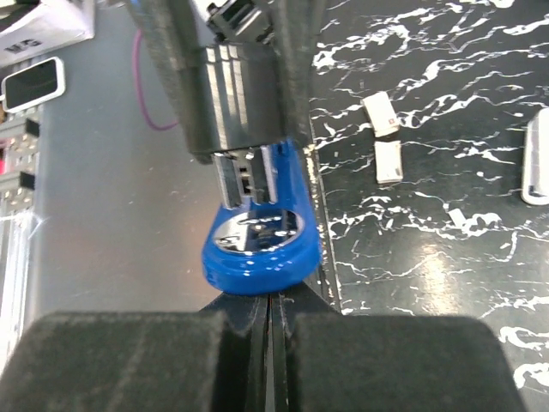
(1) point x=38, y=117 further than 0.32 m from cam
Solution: yes
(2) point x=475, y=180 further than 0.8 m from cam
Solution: no
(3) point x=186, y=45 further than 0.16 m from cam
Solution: no
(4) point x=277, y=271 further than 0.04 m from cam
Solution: yes
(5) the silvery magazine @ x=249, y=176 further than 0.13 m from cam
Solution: no
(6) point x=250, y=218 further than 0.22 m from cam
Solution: no
